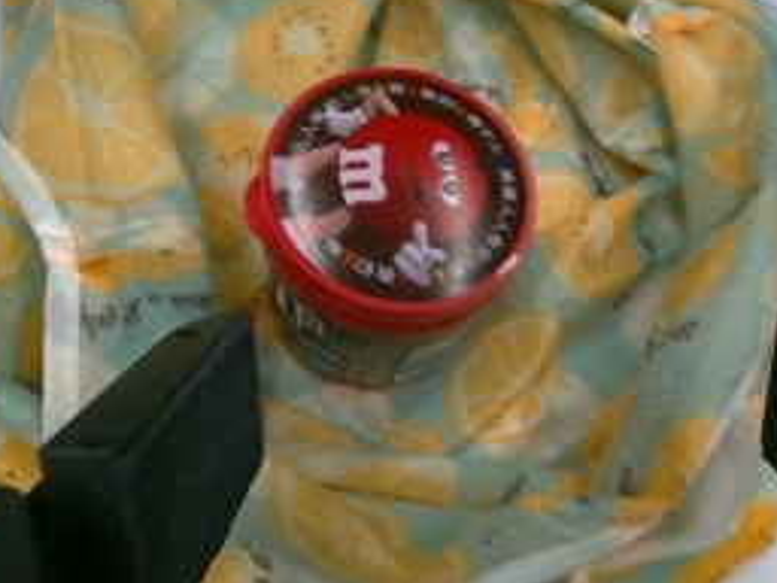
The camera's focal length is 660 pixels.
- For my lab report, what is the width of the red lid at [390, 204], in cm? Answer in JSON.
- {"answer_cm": 6.2}
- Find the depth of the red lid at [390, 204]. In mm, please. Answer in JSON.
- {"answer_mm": 146}
